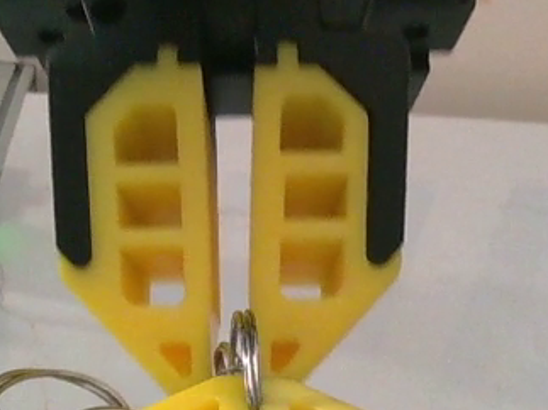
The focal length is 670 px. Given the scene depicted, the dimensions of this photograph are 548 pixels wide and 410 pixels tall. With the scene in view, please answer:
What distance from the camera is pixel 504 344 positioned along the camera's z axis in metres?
0.416

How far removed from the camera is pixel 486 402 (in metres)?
0.371

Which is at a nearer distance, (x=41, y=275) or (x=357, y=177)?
(x=357, y=177)

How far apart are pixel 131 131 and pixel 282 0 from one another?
33mm

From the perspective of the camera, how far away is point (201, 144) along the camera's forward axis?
0.109 m

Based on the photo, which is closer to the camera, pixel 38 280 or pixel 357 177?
pixel 357 177

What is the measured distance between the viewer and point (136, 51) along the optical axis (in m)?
0.109

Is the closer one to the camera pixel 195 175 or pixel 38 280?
pixel 195 175

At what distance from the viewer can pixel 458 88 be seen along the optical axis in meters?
0.785

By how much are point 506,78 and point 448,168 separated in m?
0.235

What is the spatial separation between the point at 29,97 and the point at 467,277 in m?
0.418

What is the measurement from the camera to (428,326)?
1.373 ft

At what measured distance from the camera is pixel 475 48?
0.763m

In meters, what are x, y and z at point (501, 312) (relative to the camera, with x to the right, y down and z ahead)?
(0.147, 0.070, 0.442)

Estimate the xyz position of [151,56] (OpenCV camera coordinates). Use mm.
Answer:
(-20, -25, 110)

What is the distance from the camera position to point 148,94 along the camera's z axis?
0.109m

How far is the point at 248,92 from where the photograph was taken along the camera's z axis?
15.6 centimetres

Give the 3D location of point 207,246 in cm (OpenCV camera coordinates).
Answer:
(-1.1, 0.7, 11.0)

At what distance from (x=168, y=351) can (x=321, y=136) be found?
0.146 ft

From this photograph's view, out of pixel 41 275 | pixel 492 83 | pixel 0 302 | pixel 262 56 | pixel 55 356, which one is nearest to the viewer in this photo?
pixel 262 56

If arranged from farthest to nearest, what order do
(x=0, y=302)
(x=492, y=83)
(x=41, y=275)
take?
(x=492, y=83), (x=41, y=275), (x=0, y=302)

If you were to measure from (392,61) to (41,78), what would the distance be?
628 mm

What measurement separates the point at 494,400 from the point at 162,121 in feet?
1.049
